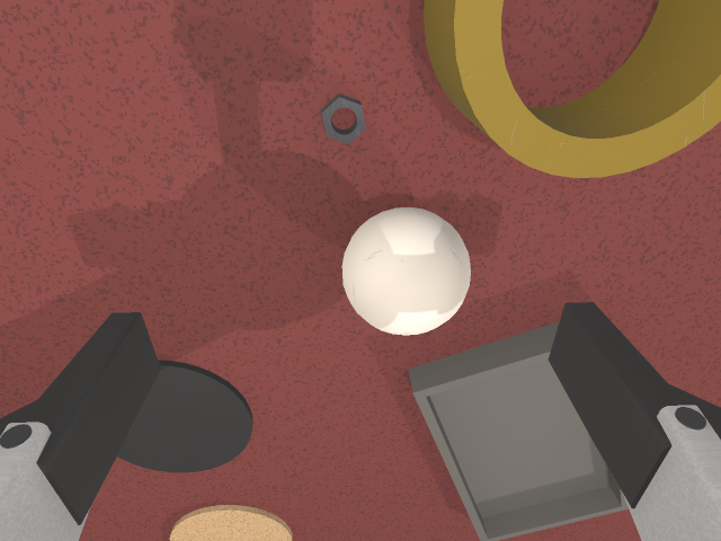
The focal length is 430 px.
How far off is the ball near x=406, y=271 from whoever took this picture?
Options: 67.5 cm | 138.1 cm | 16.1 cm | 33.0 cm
16.1 cm
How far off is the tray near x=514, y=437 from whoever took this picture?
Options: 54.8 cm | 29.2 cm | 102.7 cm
29.2 cm
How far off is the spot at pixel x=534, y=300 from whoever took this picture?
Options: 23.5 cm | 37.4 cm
23.5 cm
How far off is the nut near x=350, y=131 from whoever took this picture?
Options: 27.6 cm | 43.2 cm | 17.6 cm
17.6 cm
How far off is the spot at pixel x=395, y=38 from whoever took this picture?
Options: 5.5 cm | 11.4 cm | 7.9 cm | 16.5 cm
16.5 cm
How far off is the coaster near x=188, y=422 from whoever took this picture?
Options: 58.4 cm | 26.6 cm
26.6 cm
